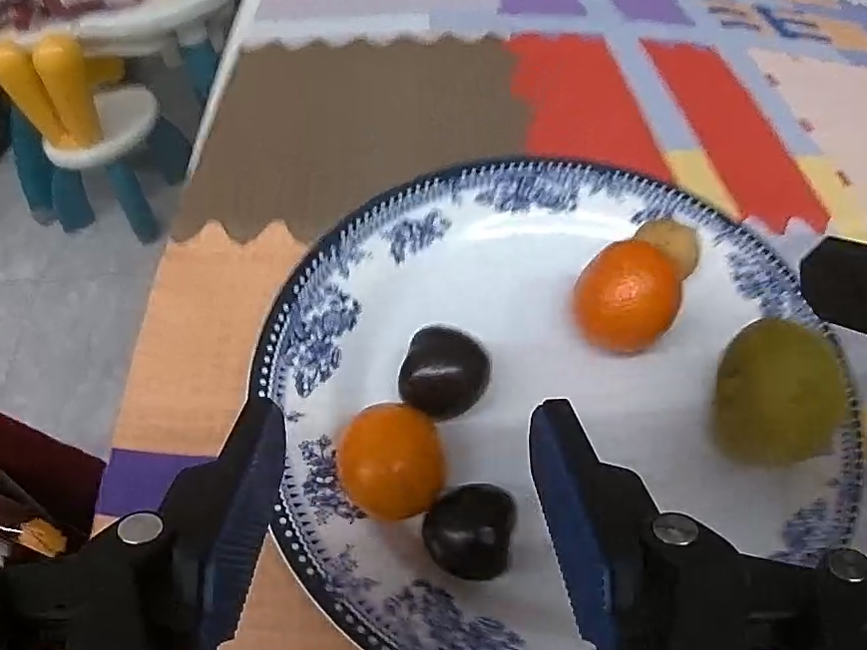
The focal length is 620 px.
To swap the orange at <389, 455> and the green fruit at <782, 383>, which way should someone at the camera slide the orange at <389, 455>, left or right? right
Would a gripper nudging the green fruit at <782, 383> straight to the image's vertical midline push it left or right? left
